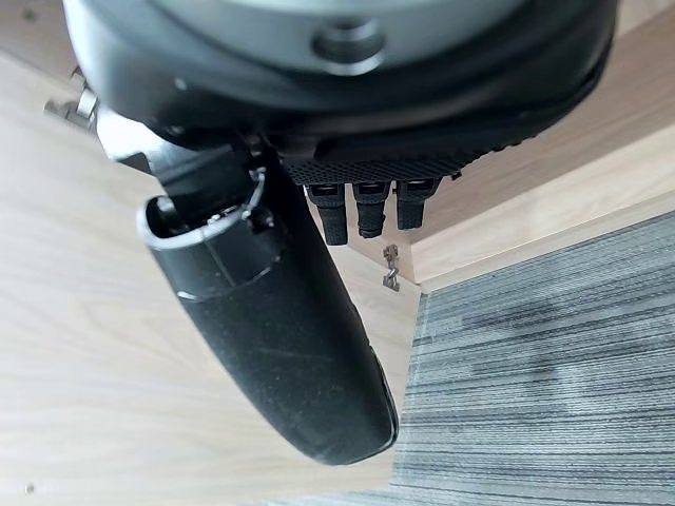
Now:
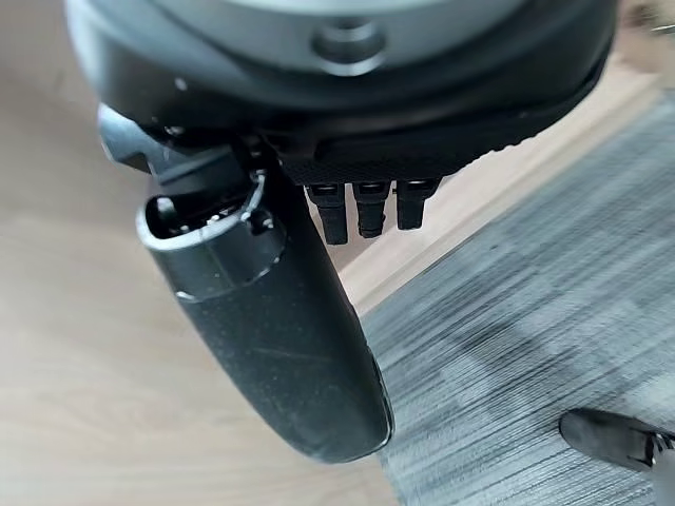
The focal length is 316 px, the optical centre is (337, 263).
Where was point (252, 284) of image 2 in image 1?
on the gripper
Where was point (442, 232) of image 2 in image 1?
[619, 208]
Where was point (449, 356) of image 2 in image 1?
[575, 357]
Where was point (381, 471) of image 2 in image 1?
[454, 439]
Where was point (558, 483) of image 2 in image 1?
out of view
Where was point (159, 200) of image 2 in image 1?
on the gripper
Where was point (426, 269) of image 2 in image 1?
[576, 248]
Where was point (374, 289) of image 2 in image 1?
[499, 257]
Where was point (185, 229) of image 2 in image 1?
on the gripper
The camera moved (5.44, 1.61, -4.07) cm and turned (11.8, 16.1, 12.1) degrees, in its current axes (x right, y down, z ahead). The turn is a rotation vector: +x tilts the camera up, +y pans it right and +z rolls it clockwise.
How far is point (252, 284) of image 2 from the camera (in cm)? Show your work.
In image 1: it moves with the camera, so can't triangulate
Depth by eye: about 6.2 cm
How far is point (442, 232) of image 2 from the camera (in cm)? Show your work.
In image 1: (619, 208)
Lens distortion: small
Corrected for the turn = (619, 208) rotated by (-11.8, -16.1, -12.1) degrees = (477, 239)
Shift in x = 477 - 442 = 35 px
Pixels from centre = 477 - 337 = 140 px
Depth = (focal length * move right - pixels from centre * move ahead) / shift = (316 * 5.44 - 140 * (-4.07)) / 35 = (1719.04 - (-569.8)) / 35 = 2288.84 / 35 = 65.4 cm
